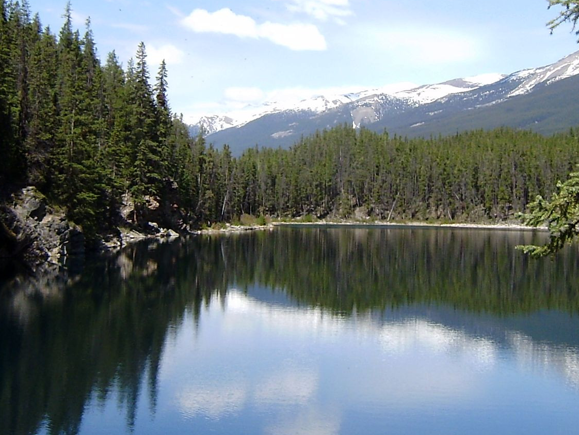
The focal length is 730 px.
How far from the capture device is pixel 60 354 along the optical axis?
111 ft

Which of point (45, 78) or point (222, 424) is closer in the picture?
point (222, 424)

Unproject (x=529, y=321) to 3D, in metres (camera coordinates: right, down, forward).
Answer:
(14.80, 6.21, 45.88)

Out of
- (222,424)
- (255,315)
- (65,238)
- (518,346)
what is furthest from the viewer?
(65,238)

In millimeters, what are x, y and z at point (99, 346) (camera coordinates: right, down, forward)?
(-8987, 5951, 35828)

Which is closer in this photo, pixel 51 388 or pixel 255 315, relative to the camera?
pixel 51 388

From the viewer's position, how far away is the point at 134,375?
3172cm

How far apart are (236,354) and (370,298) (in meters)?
21.2

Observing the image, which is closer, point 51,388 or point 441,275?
point 51,388

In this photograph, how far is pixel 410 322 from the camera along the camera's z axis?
46.3m

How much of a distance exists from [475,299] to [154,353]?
27.7m

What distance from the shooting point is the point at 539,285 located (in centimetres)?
6205

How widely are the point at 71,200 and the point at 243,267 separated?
18.0 metres

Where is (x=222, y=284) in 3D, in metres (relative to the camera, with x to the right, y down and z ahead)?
(-5.45, 5.28, 61.24)

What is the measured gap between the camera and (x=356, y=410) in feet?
90.7

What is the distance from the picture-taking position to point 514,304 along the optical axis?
5273cm

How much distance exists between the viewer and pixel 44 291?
1989 inches

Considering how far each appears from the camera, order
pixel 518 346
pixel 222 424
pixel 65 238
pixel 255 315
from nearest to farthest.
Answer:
pixel 222 424 < pixel 518 346 < pixel 255 315 < pixel 65 238

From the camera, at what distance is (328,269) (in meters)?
75.0

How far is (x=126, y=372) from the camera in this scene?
3197 centimetres

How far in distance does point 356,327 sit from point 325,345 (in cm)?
556

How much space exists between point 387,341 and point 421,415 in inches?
552

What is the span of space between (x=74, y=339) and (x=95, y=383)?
744 cm
